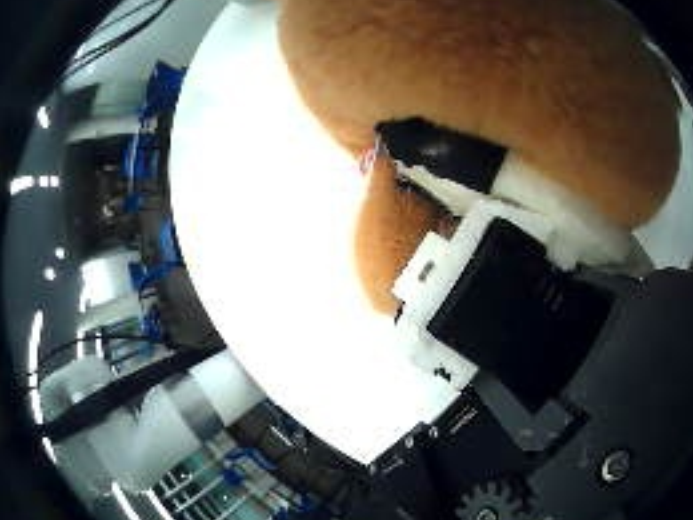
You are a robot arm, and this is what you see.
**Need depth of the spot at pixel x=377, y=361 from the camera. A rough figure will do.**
~5in

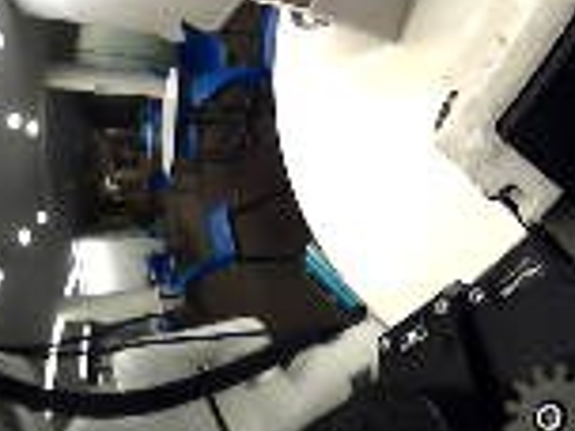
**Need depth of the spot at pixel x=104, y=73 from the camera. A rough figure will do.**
~189in

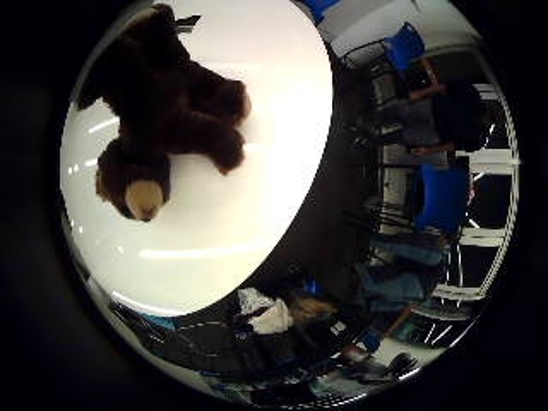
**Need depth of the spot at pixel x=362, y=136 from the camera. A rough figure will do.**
~59in

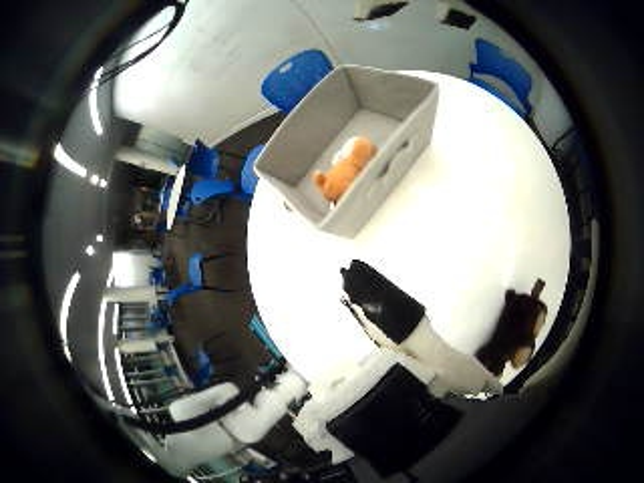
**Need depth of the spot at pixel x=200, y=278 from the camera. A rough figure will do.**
~56in

